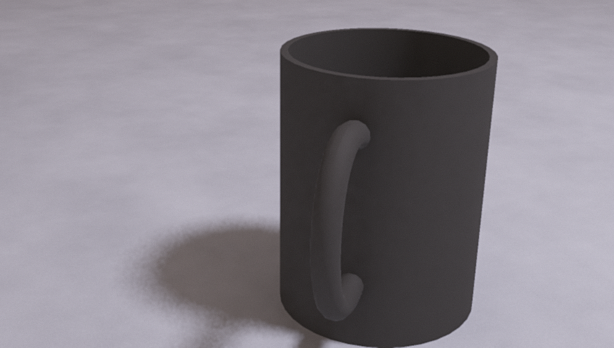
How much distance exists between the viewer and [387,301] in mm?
298

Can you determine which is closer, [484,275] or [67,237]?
[484,275]

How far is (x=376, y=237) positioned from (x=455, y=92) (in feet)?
0.191

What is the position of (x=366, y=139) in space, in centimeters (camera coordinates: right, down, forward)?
(2.0, -1.2, 27.1)

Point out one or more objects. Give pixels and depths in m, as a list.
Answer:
- mug (390,181): 0.280 m

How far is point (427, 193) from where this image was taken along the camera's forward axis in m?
0.284

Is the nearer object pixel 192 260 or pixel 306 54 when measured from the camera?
pixel 306 54

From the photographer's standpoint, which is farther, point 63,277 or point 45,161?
point 45,161

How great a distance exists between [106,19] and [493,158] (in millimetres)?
513

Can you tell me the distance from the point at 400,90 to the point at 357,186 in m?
0.038

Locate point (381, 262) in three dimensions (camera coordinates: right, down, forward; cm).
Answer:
(2.7, 3.2, 29.2)

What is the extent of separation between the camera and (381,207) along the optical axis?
284 mm

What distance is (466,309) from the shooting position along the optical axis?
1.056ft

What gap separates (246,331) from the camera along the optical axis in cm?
31.5

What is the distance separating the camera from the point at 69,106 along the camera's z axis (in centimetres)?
57.7

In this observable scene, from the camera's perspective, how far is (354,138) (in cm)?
25.9

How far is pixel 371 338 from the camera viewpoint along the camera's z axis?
0.305 metres

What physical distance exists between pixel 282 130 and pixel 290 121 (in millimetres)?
11
